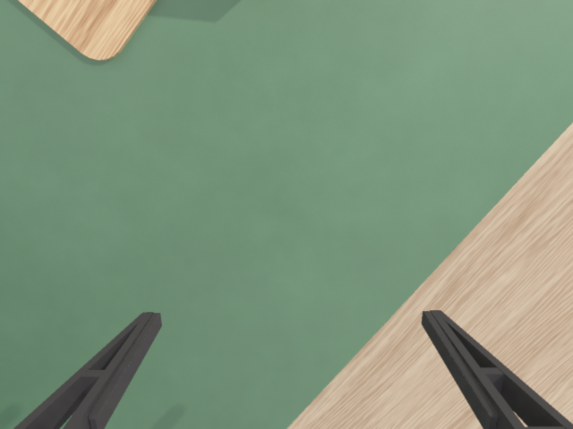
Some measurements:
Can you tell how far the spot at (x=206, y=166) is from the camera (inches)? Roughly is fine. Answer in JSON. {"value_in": 7}
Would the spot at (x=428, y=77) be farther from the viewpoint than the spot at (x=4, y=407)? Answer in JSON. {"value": false}
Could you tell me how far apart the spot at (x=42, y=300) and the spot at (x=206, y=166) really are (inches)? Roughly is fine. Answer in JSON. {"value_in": 5}
